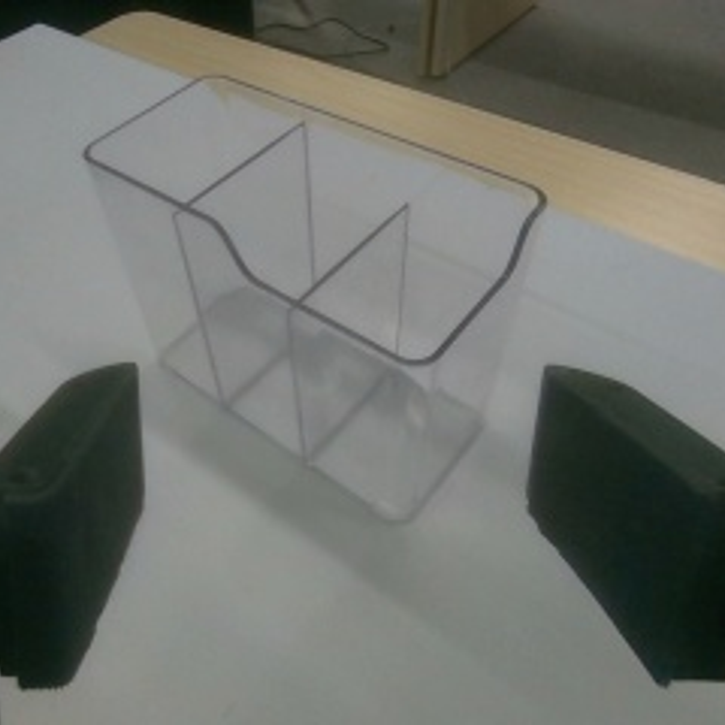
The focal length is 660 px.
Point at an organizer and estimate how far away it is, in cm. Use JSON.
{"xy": [318, 243], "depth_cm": 24.2}
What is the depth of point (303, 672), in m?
0.197
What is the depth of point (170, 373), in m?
0.278
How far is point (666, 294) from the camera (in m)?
0.283
